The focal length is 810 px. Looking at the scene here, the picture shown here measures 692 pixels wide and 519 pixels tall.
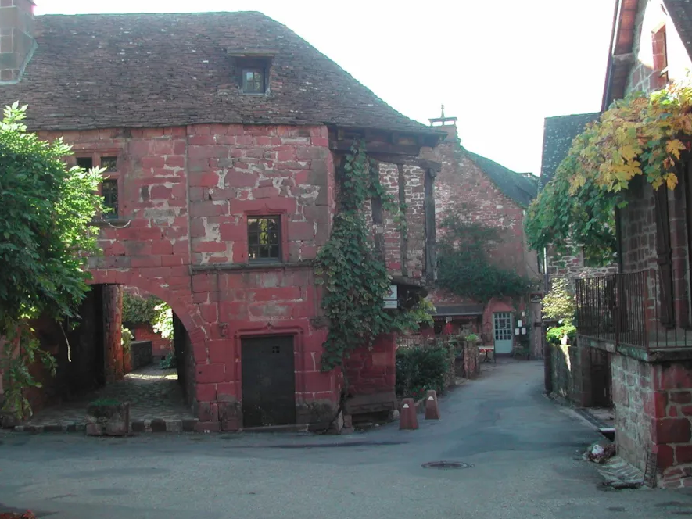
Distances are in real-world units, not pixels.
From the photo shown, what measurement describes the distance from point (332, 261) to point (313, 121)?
2.99m

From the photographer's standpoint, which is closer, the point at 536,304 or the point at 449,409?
the point at 449,409

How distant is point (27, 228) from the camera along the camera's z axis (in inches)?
289

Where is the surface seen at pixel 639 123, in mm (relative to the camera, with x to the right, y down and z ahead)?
(3818, -1767, 10541)

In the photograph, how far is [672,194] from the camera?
11.6 meters

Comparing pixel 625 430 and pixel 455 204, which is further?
pixel 455 204

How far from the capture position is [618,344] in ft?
35.9

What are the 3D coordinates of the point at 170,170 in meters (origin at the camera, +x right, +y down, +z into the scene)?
(-3.61, -1.85, 16.74)

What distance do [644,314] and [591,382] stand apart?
10.2 meters

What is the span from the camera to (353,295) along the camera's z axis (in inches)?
669

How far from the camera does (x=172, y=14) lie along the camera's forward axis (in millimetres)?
20893

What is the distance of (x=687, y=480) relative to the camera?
9879 millimetres

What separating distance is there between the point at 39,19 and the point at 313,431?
12.3 m

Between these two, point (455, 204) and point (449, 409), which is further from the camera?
point (455, 204)

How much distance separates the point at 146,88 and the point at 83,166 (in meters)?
2.30

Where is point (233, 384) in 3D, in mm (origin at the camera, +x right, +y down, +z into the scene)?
(-2301, 2549, 16593)

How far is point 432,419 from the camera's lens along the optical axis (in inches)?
738

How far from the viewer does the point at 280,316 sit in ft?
54.6

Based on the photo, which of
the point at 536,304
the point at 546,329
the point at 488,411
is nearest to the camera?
the point at 488,411

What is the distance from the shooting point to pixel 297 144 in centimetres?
1702

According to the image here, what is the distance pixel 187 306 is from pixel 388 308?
4.34 metres

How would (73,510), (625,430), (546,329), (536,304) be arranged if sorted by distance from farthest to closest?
(536,304) → (546,329) → (625,430) → (73,510)

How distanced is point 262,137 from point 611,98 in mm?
6949
